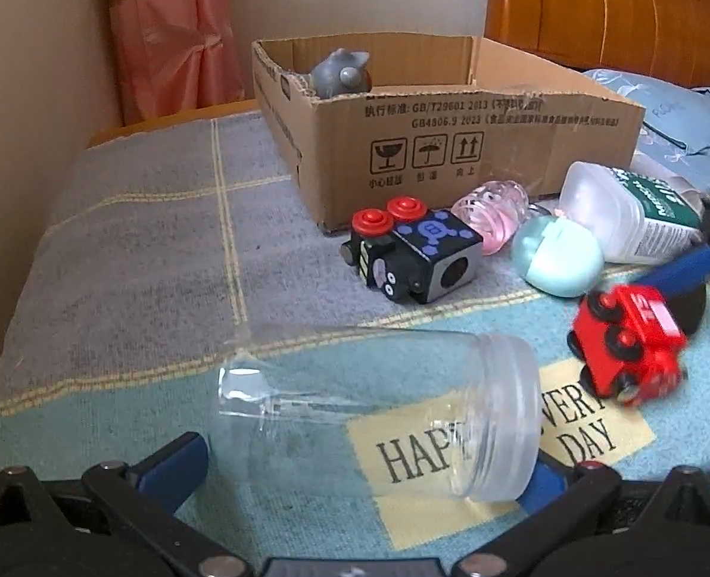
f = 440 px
What's the spatial distance between the frosted screw cap at x=510, y=418 and the woven blue-grey mat at x=149, y=266? (Unit: centimetres) Answer: 19.2 centimeters
From this vantage point, how far off is the woven blue-grey mat at x=149, y=266? (Unit: centimetres) Answer: 21.9 centimeters
Determine the distance from the surface at x=87, y=258 to the open cardboard box at x=477, y=135. (Unit: centimetres) Answer: 23.1 centimeters
Work out how far the green label at x=658, y=197 is from the camera's viewpoint. (Unit: centimetres) Answer: 22.1 centimeters
Can you tell me whether the surface at x=309, y=501 or the frosted screw cap at x=510, y=418 is closer to the camera? Answer: the frosted screw cap at x=510, y=418
Is the camera more than 30 centimeters away from the surface at x=461, y=473? Answer: nope
Report the point-to-point distance between the surface at x=440, y=8 and the green label at x=658, y=197. (Unit: centimetres) Answer: 112.2 centimeters
